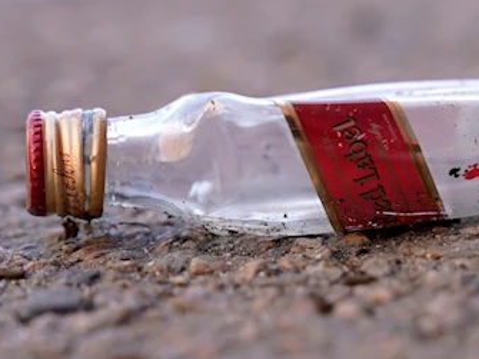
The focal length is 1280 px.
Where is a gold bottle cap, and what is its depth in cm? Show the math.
Pixel: (66, 162)
Edges: (65, 215), (69, 110)
Size in the image = √((69 - 65)² + (215 - 110)²) = 105 px
Real size ≈ 1.8 cm
Depth = focal length · real size / size in the image = 1280 · 1.8 / 105 = 21.9 cm
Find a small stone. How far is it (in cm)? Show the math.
Pixel: (53, 303)
Edges: (17, 311), (89, 301)
Size in the image = √((89 - 17)² + (311 - 301)²) = 73 px
Real size ≈ 1.2 cm
Depth = focal length · real size / size in the image = 1280 · 1.2 / 73 = 21.0 cm
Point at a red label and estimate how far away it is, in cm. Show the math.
Pixel: (365, 163)
Edges: (298, 102), (431, 220)
Size in the image = √((431 - 298)² + (220 - 102)²) = 178 px
Real size ≈ 3.2 cm
Depth = focal length · real size / size in the image = 1280 · 3.2 / 178 = 23.0 cm
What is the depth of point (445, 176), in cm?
23.7
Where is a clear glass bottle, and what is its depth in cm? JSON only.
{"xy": [355, 153], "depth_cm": 23.0}
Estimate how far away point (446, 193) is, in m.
0.238
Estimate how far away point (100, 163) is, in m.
0.228
